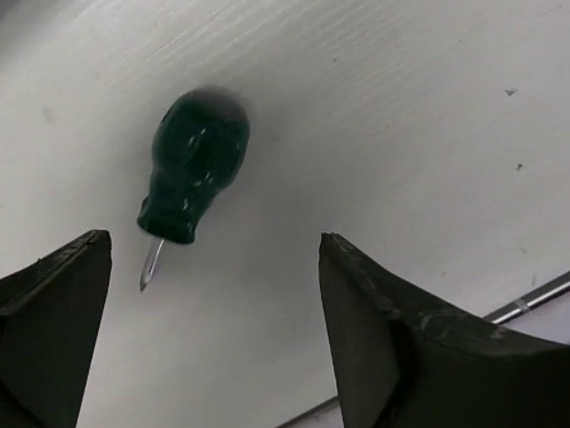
Input: i need the depth for the point at (373, 73)
Output: approx. 7.9 inches
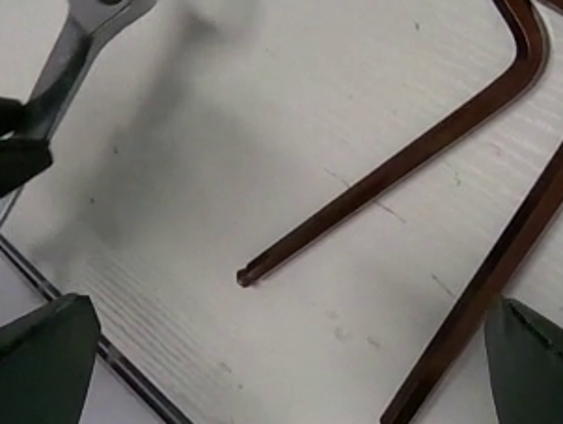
Input: i need the depth for the point at (129, 10)
Output: approx. 10.1 inches
